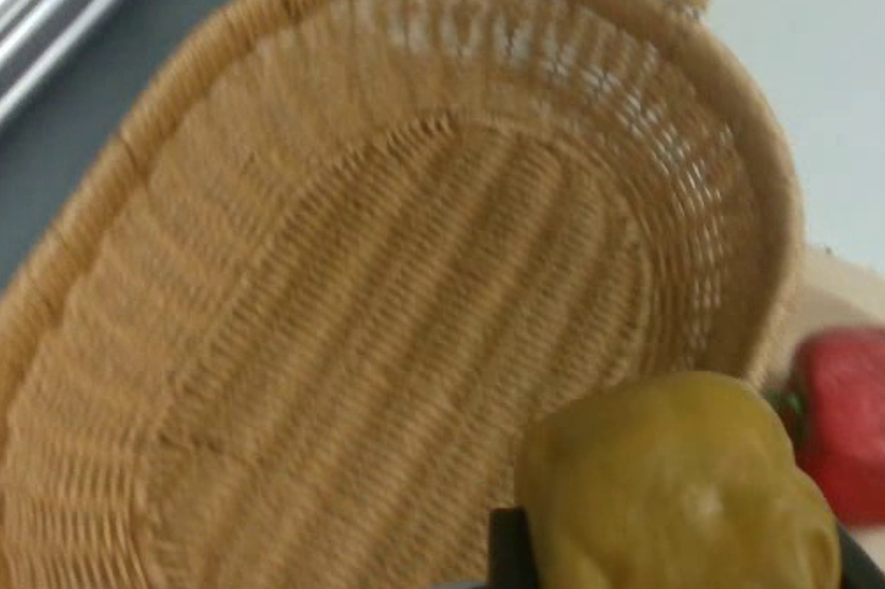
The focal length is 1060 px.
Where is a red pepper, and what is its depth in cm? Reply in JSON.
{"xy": [877, 421], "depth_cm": 39.6}
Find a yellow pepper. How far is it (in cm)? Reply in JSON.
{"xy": [683, 537], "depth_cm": 15.2}
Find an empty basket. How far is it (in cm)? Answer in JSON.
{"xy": [187, 407], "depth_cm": 45.1}
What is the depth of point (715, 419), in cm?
16.4
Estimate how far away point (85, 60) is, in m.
0.778
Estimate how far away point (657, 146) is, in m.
0.477
